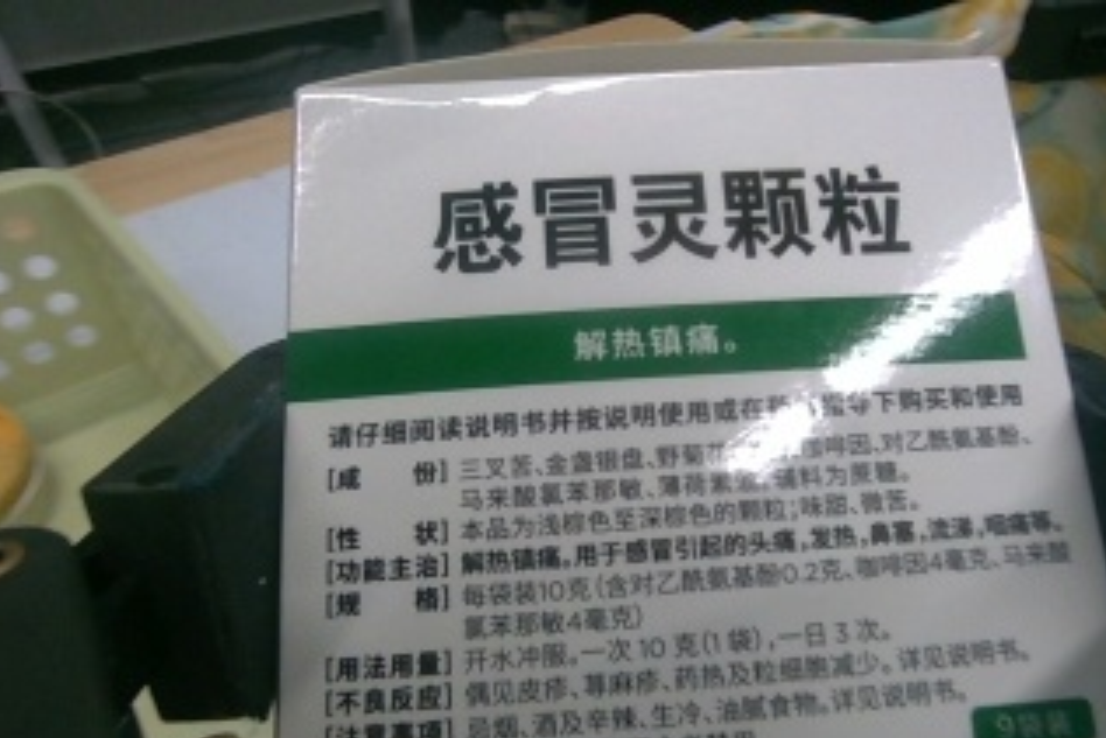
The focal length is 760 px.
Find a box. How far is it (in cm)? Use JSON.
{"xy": [673, 435], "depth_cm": 7.7}
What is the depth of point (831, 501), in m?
0.075
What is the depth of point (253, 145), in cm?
45.2
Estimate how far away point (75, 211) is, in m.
0.257
